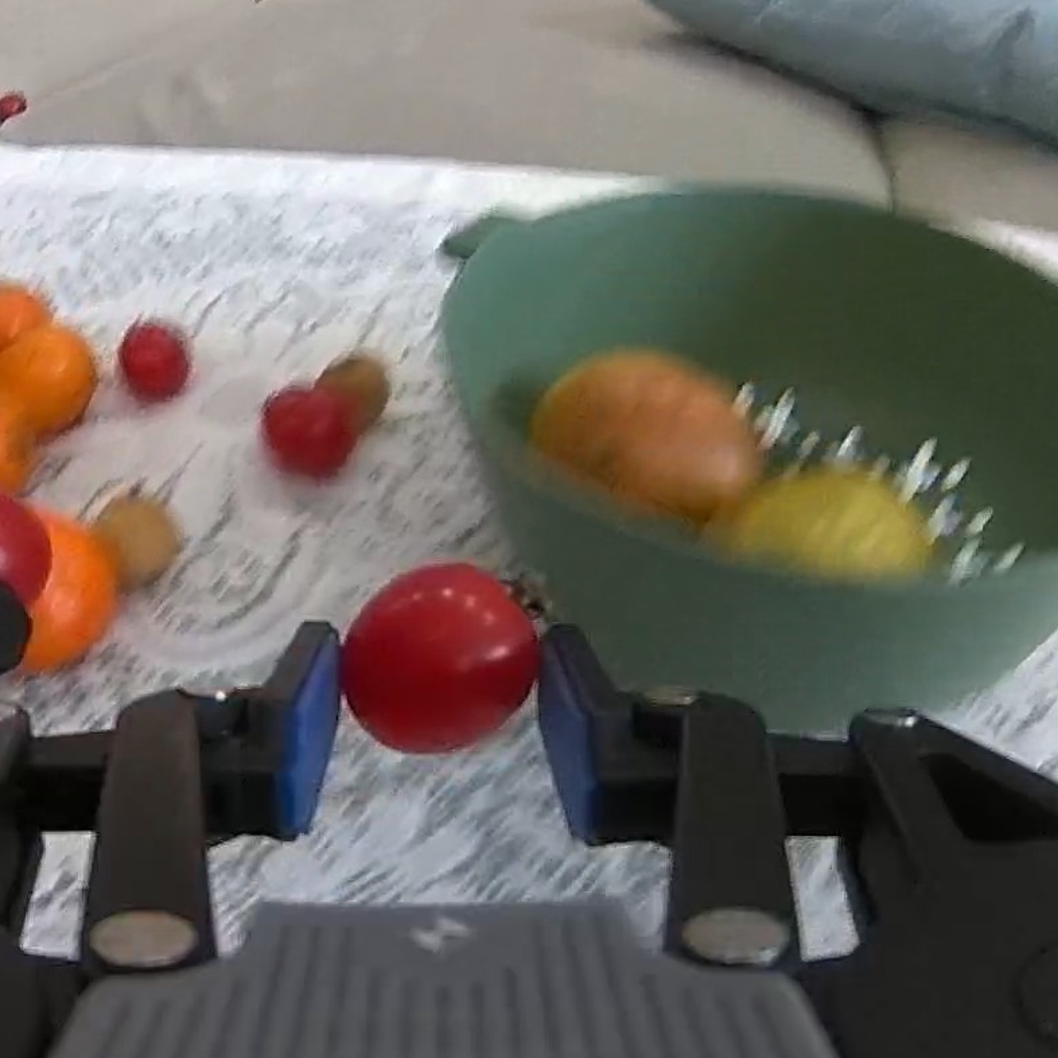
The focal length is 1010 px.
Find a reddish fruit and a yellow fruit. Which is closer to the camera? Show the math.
Reddish fruit: at (308, 428), depth ~ 32.6 cm
Yellow fruit: at (817, 520), depth ~ 21.3 cm
Depths: 21.3 < 32.6
Closer: yellow fruit
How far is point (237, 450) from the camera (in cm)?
35.2
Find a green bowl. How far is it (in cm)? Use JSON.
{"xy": [899, 331], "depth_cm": 32.0}
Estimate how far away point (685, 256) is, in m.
0.333
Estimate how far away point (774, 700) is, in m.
0.207
